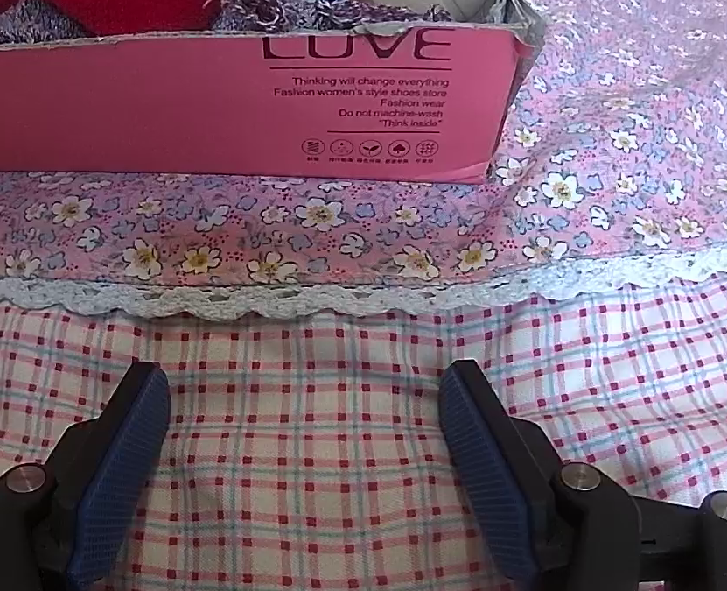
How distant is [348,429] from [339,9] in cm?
9.4

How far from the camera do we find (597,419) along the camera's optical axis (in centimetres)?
10.6

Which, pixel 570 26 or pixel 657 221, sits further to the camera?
pixel 570 26

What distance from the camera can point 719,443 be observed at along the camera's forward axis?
9.9cm

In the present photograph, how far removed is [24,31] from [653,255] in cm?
19.6

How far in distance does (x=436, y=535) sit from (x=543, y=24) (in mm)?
116

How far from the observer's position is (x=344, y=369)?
11.3 centimetres

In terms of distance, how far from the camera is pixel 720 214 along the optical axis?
14.1cm

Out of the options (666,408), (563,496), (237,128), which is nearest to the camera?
(563,496)

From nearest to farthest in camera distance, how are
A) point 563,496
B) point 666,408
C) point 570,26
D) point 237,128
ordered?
point 563,496
point 666,408
point 237,128
point 570,26

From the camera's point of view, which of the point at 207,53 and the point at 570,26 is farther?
the point at 570,26

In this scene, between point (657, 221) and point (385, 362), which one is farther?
point (657, 221)

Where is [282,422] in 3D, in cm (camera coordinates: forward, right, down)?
(10.6, -1.6, 2.6)

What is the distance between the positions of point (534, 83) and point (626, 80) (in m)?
0.043

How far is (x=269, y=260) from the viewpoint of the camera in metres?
0.128

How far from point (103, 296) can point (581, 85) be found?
0.563 feet

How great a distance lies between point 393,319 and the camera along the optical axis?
0.391 feet

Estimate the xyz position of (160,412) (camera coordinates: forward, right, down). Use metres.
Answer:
(0.101, -0.040, 0.024)

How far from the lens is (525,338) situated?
0.383ft

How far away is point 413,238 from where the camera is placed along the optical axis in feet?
0.437

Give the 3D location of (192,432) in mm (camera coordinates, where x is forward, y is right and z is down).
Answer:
(103, -34, 28)

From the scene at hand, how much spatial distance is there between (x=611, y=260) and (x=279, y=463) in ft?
0.309

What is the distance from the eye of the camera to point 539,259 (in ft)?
0.419
